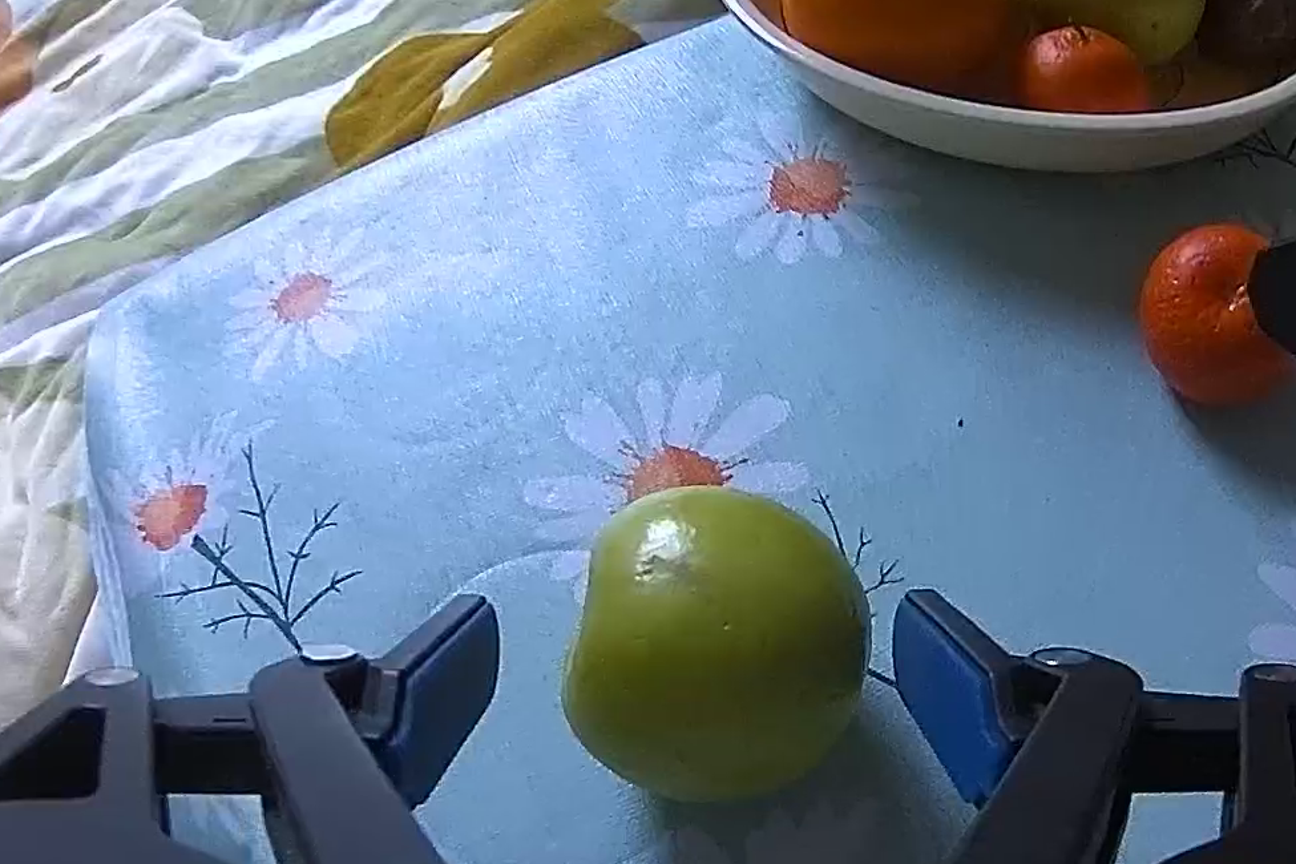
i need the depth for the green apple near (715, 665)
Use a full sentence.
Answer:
From where the picture was taken, the green apple near (715, 665) is about 5.1 inches away.
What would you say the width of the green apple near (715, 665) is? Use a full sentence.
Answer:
Width-wise, the green apple near (715, 665) comes in at 1.6 inches.
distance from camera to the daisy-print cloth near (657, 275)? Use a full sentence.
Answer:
The camera sees the daisy-print cloth near (657, 275) at a depth of 9.7 inches.
